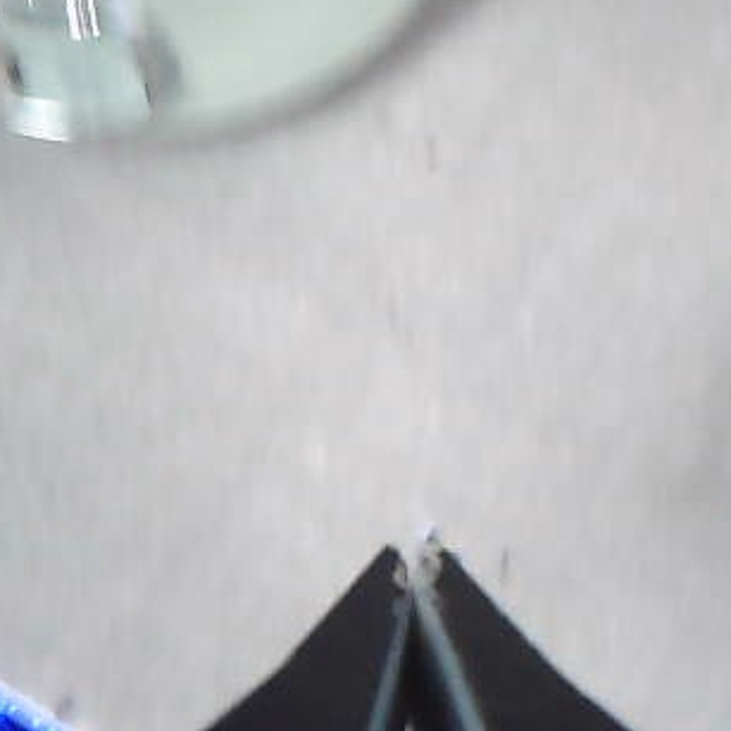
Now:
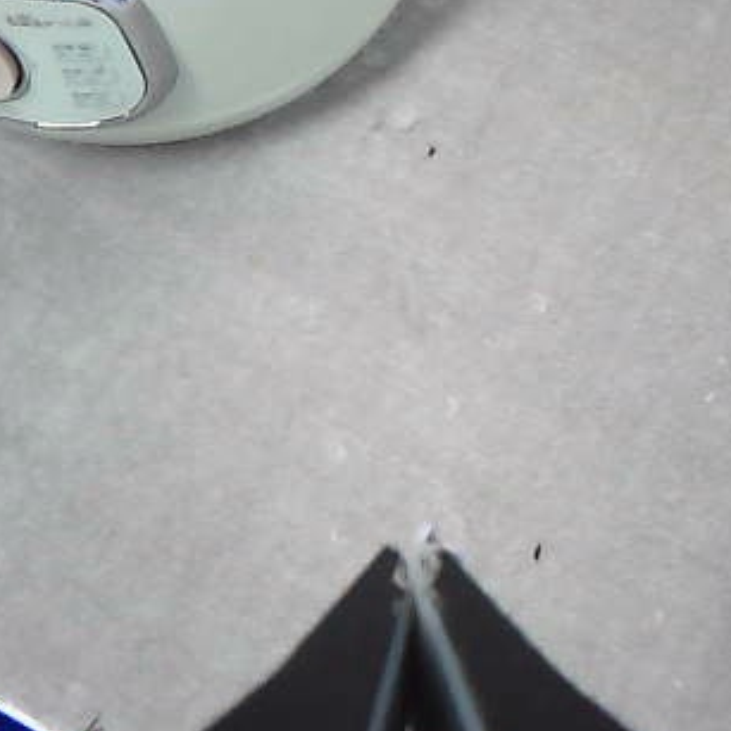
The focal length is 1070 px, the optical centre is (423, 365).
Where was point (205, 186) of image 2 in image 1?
[200, 169]
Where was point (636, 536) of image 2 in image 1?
[602, 556]
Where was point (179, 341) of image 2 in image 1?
[167, 329]
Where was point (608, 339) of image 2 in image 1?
[591, 358]
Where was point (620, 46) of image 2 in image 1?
[628, 54]
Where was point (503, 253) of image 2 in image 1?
[495, 263]
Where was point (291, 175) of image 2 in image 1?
[288, 163]
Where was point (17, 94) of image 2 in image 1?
[18, 79]
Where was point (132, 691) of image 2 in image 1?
[106, 677]
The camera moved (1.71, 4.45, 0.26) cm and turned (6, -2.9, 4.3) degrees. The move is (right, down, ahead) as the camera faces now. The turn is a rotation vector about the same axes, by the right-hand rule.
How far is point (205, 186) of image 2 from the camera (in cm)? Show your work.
Same point in image 1: (200, 169)
Lens distortion: small
Without the rotation = (200, 169) rotated by (-6, 2.9, -4.3) degrees = (249, 299)
Disparity in y = 299 - 186 = 113 px
Pixels from centre = 299 - 365 = -66 px
Depth = (focal length * move down - pixels from centre * move ahead) / disparity = (1070 * 4.45 - (-66) * 0.26) / 113 = (4761.5 - (-17.16)) / 113 = 4778.66 / 113 = 42.3 cm
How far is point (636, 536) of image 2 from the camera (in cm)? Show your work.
Same point in image 1: (602, 556)
Lens distortion: small
Without the rotation = (602, 556) rotated by (-6, 2.9, -4.3) degrees = (682, 660)
Disparity in y = 660 - 536 = 124 px
Pixels from centre = 660 - 365 = 295 px
Depth = (focal length * move down - pixels from centre * move ahead) / disparity = (1070 * 4.45 - 295 * 0.26) / 124 = (4761.5 - 76.7) / 124 = 4684.8 / 124 = 37.8 cm
